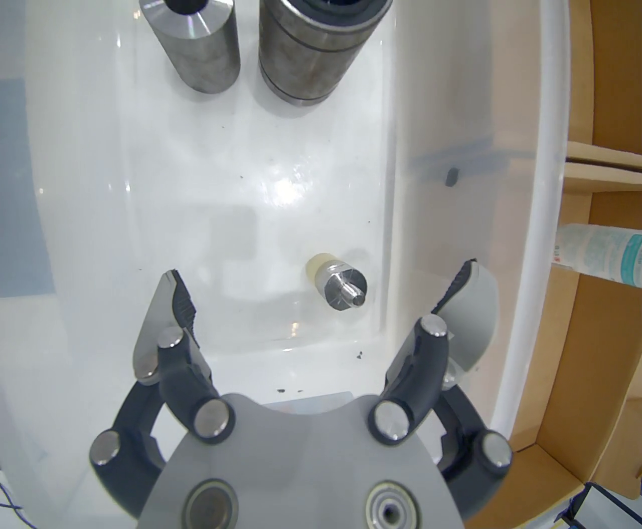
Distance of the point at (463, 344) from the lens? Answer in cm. About 8.3 cm
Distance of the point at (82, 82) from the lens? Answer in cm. About 12.6 cm
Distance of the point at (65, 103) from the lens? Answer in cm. About 12.6 cm
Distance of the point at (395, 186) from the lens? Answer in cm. About 17.1 cm
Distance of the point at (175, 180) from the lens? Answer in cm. About 14.8 cm
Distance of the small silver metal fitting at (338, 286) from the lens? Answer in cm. About 12.8 cm
